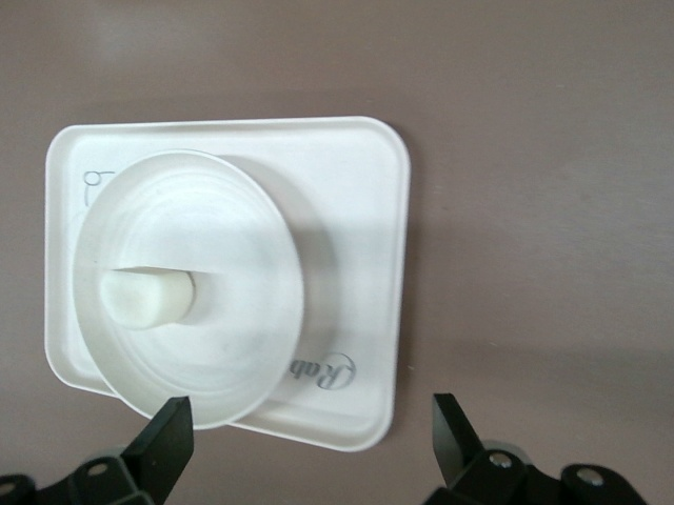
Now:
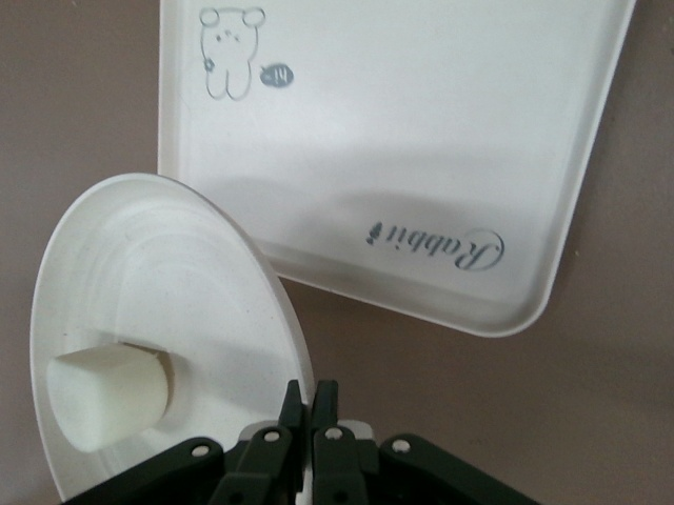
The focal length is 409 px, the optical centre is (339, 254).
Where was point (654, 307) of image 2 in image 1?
[475, 409]
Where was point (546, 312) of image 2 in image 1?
[397, 422]
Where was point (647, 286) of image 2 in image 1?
[467, 392]
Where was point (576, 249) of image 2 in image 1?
[410, 365]
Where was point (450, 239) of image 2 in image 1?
[310, 362]
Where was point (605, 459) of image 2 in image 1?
out of view
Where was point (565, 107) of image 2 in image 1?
[380, 251]
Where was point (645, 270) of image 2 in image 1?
[462, 379]
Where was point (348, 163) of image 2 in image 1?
[218, 301]
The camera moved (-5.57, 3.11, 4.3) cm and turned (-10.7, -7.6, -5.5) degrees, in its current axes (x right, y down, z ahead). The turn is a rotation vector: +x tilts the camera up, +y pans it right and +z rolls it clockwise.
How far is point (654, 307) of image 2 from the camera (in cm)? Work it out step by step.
Same point in image 1: (475, 409)
Lens distortion: small
Corrected for the turn = (475, 409) rotated by (10.7, 7.6, 5.5) degrees = (517, 347)
Disparity in x = 517 − 654 = -137 px
Pixels from centre = 517 − 339 = 178 px
Depth = (focal length × move right − pixels from centre × move ahead) / disparity = (409 × (-5.57) − 178 × 4.3) / (-137) = (-2278.13 − 765.4) / (-137) = -3043.53 / (-137) = 22.2 cm
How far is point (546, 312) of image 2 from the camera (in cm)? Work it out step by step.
Same point in image 1: (397, 422)
Lens distortion: small
Corrected for the turn = (397, 422) rotated by (10.7, 7.6, 5.5) degrees = (436, 348)
Disparity in x = 436 − 546 = -110 px
Pixels from centre = 436 − 339 = 97 px
Depth = (focal length × move right − pixels from centre × move ahead) / disparity = (409 × (-5.57) − 97 × 4.3) / (-110) = (-2278.13 − 417.1) / (-110) = -2695.23 / (-110) = 24.5 cm
